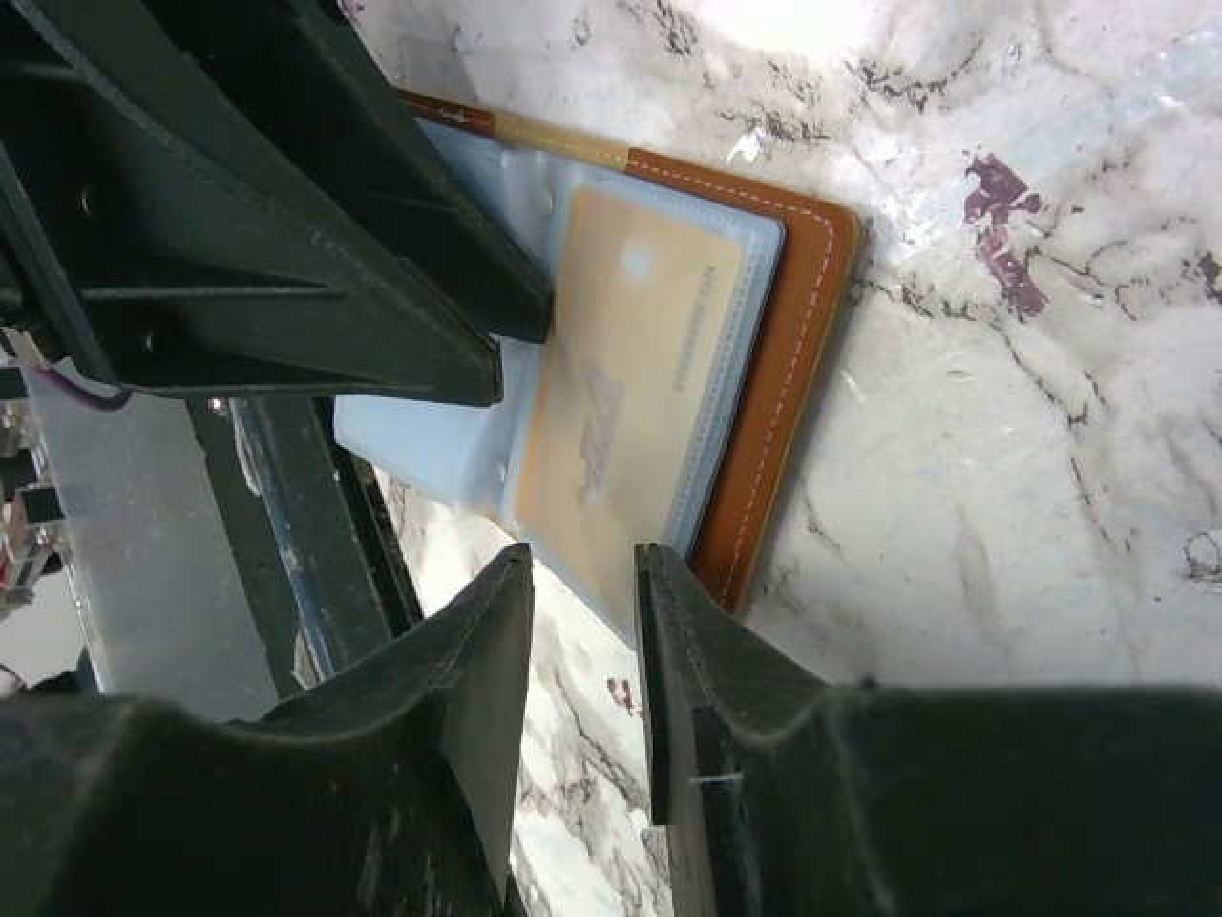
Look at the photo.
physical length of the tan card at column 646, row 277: 86 millimetres
